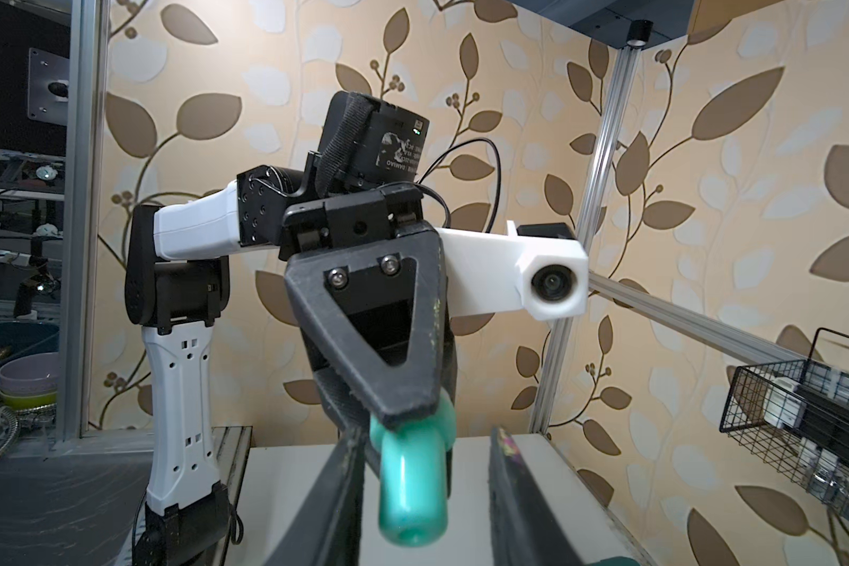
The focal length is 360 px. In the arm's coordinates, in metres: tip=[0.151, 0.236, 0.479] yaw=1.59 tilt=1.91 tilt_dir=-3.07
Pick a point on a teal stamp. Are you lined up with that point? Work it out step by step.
Teal stamp: pixel (410, 486)
Spot straight below the gripper: (426, 469)
Error right in the picture ≈ -0.004 m
Error up in the picture ≈ -0.003 m
Picture right, in the arm's axes = (cos(yaw), sin(yaw)) = (cos(1.59), sin(1.59)) = (-0.019, 1.000)
Picture up, in the arm's axes = (-sin(yaw), cos(yaw)) = (-1.000, -0.019)
Move = error right × picture right + error up × picture up = -0.004 × (-0.019, 1.000) + (-0.003) × (-1.000, -0.019) = (0.003, -0.004) m
Goal = tip + move = (0.151, 0.236) + (0.003, -0.004) = (0.154, 0.232) m
Length of the move = √(0.003² + (-0.004)²) = 0.005 m
Lined up (within 0.02 m)? 0.005 < 0.02, so yes
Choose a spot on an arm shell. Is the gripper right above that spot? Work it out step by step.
Arm shell: pixel (179, 377)
Spot straight below the gripper: (426, 469)
Error right in the picture ≈ -0.270 m
Error up in the picture ≈ 0.310 m
Picture right, in the arm's axes = (cos(yaw), sin(yaw)) = (cos(1.59), sin(1.59)) = (-0.019, 1.000)
Picture up, in the arm's axes = (-sin(yaw), cos(yaw)) = (-1.000, -0.019)
Move = error right × picture right + error up × picture up = -0.270 × (-0.019, 1.000) + 0.310 × (-1.000, -0.019) = (-0.305, -0.276) m
Goal = tip + move = (0.151, 0.236) + (-0.305, -0.276) = (-0.154, -0.040) m
Length of the move = √((-0.305)² + (-0.276)²) = 0.411 m
Lined up (within 0.02 m)? 0.411 ≥ 0.02, so no
